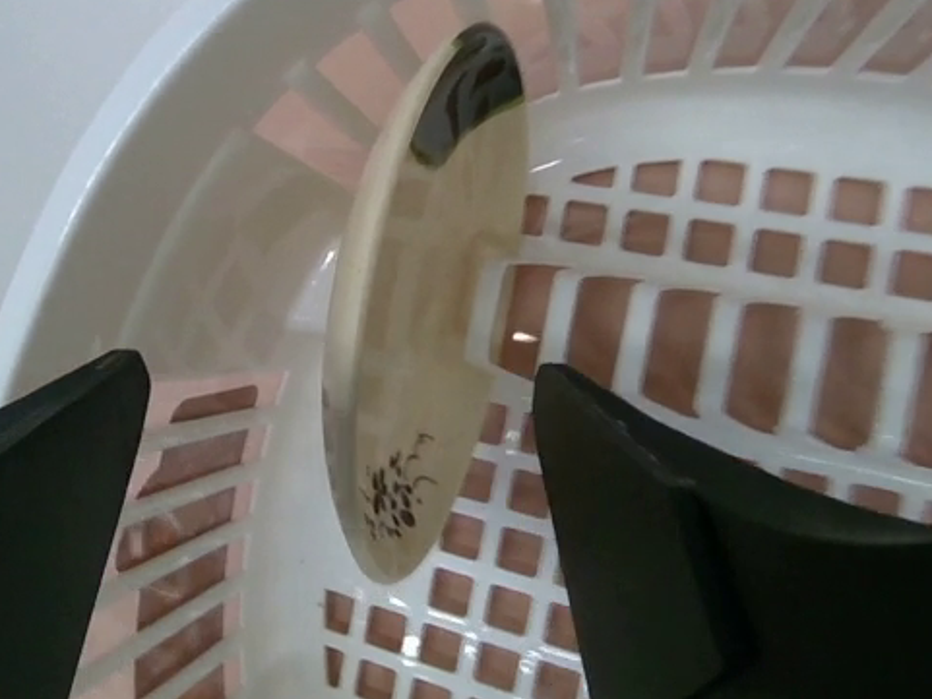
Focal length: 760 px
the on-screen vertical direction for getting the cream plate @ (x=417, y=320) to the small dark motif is down
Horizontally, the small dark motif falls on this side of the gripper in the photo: right
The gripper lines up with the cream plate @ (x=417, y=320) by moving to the right.
